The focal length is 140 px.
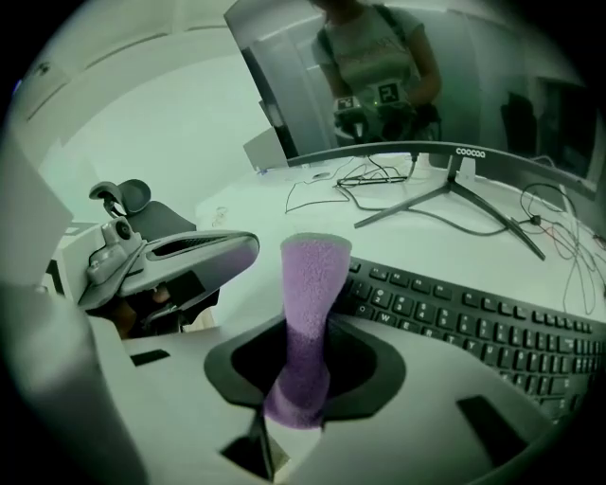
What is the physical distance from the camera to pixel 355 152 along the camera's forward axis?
19.6cm

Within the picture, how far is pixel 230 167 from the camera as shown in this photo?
1.565 m

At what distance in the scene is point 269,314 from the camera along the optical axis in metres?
0.169

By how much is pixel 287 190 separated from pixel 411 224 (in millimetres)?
400

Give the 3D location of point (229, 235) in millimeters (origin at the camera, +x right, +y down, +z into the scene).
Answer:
(-66, -6, 114)

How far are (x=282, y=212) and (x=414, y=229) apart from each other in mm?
290

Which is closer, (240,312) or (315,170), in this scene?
(240,312)

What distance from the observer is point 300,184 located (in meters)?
0.490

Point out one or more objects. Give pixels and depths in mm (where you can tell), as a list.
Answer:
- keyboard [472, 317]
- purple cloth [305, 314]: 86 mm

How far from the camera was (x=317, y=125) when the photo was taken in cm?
19.1

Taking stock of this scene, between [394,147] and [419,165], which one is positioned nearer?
[394,147]

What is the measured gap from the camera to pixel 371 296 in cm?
11.6

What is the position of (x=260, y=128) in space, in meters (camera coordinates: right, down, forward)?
(-0.638, -1.589, 1.630)

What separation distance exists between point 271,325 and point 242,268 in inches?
2.07

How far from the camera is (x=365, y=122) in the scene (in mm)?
157

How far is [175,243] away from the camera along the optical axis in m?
0.104

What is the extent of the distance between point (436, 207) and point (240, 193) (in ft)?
2.631

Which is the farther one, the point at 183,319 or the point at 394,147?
the point at 394,147
